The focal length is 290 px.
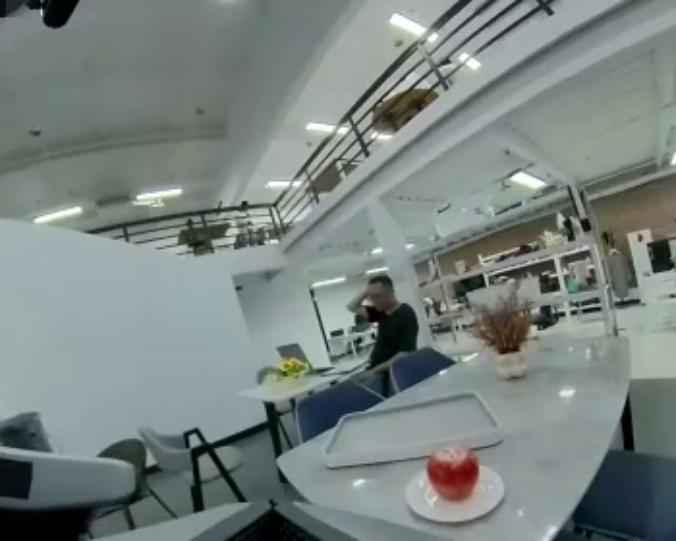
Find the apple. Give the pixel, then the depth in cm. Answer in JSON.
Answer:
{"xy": [450, 474], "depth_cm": 34.9}

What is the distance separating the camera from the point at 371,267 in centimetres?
690.9

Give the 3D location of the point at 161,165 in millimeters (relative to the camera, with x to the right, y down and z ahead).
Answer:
(-3619, -2494, 5722)

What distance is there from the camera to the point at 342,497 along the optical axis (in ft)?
1.378

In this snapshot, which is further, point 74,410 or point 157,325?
point 157,325

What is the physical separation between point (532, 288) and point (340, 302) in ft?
15.848

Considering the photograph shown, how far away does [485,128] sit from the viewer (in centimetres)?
276.3

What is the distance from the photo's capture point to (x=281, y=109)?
15.997ft

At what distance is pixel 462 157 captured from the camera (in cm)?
389.7

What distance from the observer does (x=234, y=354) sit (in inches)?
121.65

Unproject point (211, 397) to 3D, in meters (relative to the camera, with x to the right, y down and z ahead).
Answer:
(-1.349, 1.325, 2.722)

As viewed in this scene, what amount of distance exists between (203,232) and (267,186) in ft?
7.399

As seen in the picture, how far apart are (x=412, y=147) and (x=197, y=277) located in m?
2.779

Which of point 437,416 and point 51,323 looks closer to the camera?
point 437,416

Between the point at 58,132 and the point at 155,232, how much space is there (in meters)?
2.579

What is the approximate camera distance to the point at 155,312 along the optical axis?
8.740ft

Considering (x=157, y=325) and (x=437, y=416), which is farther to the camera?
(x=157, y=325)

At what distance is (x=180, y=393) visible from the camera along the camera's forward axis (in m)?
2.512
